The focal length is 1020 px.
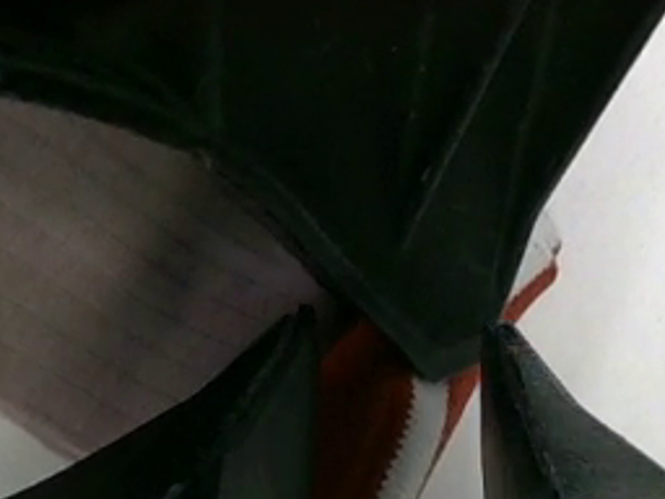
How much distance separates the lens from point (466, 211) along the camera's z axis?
136 mm

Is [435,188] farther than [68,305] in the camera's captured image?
No

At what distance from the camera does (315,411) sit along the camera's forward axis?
150 mm

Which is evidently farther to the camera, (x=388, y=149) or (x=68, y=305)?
(x=68, y=305)

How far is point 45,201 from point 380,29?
0.079m

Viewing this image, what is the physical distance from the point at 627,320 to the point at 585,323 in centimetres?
1.0

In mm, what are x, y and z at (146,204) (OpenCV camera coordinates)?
(-30, -8, 173)

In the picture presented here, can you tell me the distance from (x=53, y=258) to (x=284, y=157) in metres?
0.069

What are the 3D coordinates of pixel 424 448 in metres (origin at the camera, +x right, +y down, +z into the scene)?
(0.015, 0.032, 0.163)

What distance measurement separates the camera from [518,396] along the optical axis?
109 millimetres

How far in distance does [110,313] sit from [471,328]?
58 mm

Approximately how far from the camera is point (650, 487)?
0.279 feet

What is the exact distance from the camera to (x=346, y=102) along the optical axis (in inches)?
4.42

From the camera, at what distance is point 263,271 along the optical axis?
0.178m

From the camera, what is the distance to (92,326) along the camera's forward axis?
0.547 ft

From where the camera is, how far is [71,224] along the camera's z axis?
0.552 ft

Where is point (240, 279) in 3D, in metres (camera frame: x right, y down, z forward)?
(-0.015, 0.005, 0.176)

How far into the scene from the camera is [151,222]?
0.173m

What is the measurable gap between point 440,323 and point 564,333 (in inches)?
2.33

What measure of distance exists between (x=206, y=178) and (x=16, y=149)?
0.100 ft

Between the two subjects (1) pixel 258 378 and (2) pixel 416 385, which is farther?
(2) pixel 416 385
